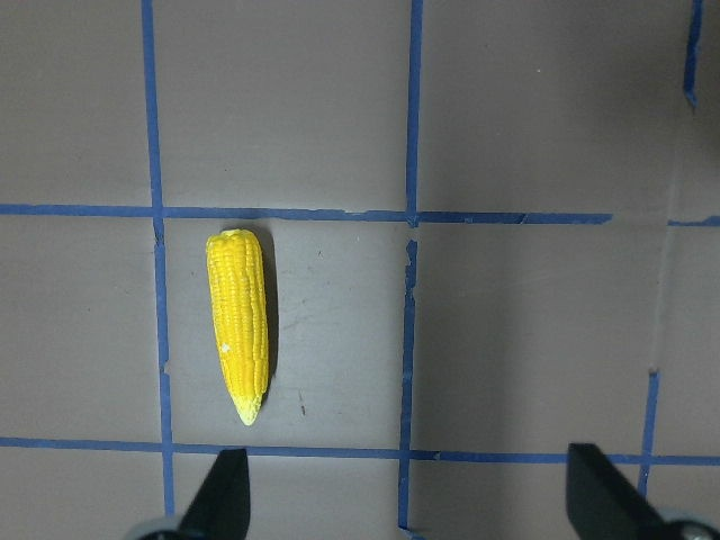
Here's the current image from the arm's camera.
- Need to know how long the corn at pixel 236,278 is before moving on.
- I'd guess 18.5 centimeters.
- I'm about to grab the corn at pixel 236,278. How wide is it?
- I'd say 4.5 centimeters.
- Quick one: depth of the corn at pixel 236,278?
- I'd say 45.9 centimeters.
